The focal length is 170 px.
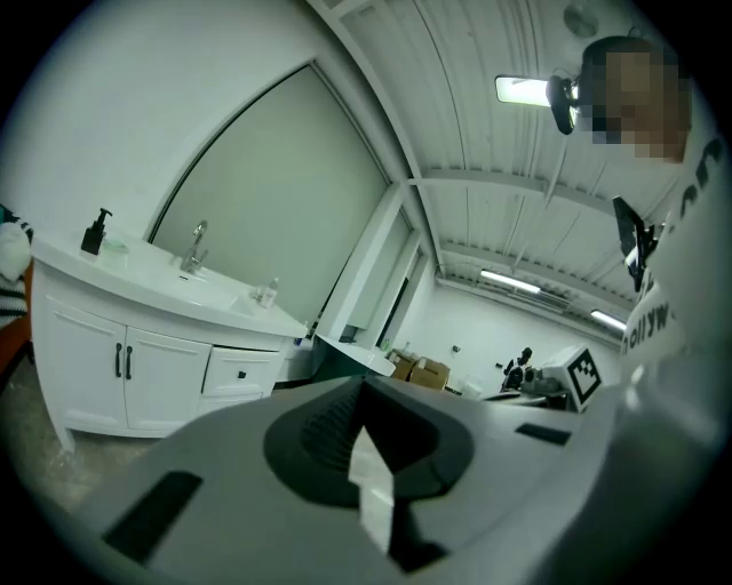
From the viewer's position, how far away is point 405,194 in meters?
2.052

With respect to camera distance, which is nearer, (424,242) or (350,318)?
(350,318)

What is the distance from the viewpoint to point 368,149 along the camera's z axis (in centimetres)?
151.4

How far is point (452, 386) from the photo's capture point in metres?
3.539

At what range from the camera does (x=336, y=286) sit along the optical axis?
1.841m

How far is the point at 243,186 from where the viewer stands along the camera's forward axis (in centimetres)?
85.3

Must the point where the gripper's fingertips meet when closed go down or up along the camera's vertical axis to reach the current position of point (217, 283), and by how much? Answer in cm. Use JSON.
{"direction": "up", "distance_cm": 10.7}

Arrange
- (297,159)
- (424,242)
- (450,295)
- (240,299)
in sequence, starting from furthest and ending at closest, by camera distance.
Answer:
(450,295), (424,242), (297,159), (240,299)

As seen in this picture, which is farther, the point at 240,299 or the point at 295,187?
the point at 295,187

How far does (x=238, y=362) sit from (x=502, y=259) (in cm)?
375.7

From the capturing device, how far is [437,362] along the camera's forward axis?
2.779 metres

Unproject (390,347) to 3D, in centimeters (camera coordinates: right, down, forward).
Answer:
(48.7, 101.7, 314.2)

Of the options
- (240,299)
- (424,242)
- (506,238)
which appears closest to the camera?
(240,299)

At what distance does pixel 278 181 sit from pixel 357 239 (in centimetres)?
102.7

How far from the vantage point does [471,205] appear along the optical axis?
205.1cm

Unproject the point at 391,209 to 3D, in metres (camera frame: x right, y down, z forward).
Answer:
(0.322, -1.006, 1.916)

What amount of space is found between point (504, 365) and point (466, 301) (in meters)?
1.838

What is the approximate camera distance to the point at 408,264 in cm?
268.0

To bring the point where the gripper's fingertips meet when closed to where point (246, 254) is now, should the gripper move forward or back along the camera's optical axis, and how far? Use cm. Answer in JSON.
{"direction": "forward", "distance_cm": 92.6}

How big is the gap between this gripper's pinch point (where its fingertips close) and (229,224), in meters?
1.251

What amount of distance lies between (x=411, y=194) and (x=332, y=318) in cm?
191.5

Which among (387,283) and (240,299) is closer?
(240,299)

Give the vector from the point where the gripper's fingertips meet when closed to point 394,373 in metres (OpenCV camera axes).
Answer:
(0.515, 1.358, 2.781)

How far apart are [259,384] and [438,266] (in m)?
4.317

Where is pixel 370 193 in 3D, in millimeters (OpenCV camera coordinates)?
(60, -1133, 1780)

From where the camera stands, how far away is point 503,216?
6.284ft

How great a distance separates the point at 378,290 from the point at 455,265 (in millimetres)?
2405
